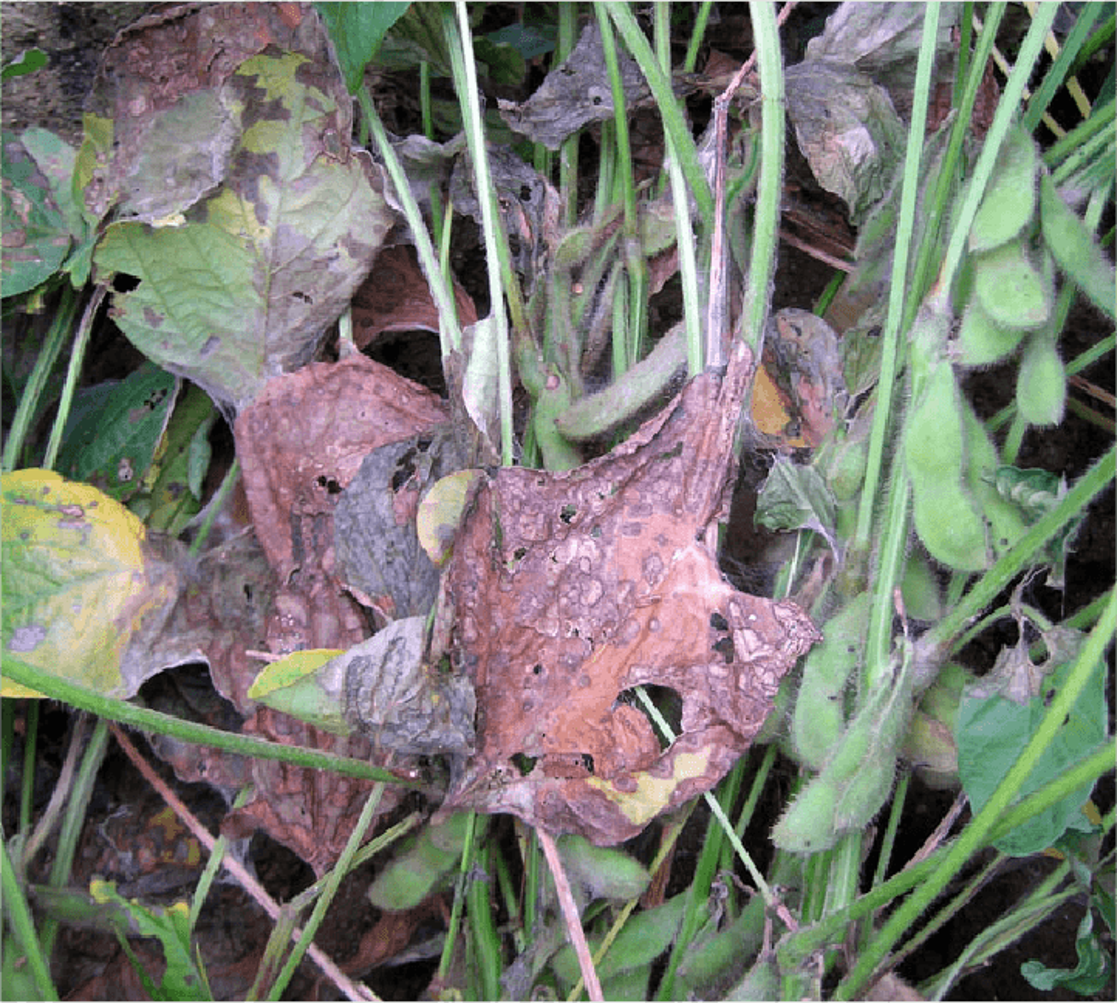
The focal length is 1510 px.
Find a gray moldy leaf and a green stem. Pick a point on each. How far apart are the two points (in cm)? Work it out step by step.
Gray moldy leaf: pixel (613, 626), depth ≈ 34.6 cm
Green stem: pixel (416, 232), depth ≈ 37.9 cm
Gap in the image plane ≈ 10.7 cm
Depth gap = 37.9 − 34.6 = 3.3 cm
Straight-line distance = √(gap in the image plane² + depth gap²) = √(10.7² + 3.3²) = 11.2 cm
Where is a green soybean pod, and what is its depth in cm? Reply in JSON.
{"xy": [828, 683], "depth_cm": 32.8}
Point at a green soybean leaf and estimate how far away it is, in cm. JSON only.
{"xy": [256, 242], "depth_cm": 38.9}
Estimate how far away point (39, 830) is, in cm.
39.2
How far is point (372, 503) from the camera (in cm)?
37.5
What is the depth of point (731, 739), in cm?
33.6
